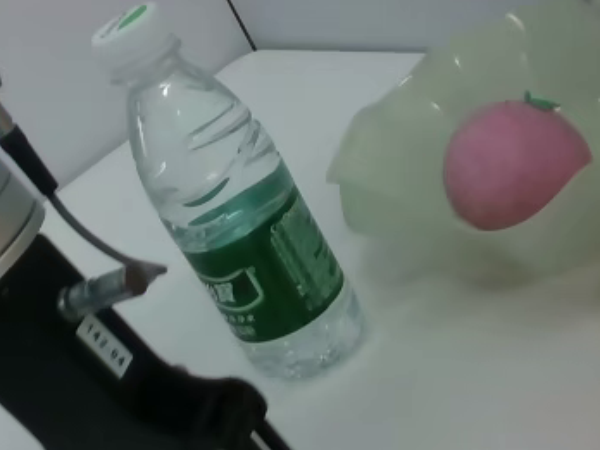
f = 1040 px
Q1. what depth is the point at (599, 126) at
(Unit: cm) Format: JSON
A1. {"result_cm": 54.9}

Q2. What's the camera's distance to the peach in cm? Format: JSON
A2. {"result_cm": 46.3}

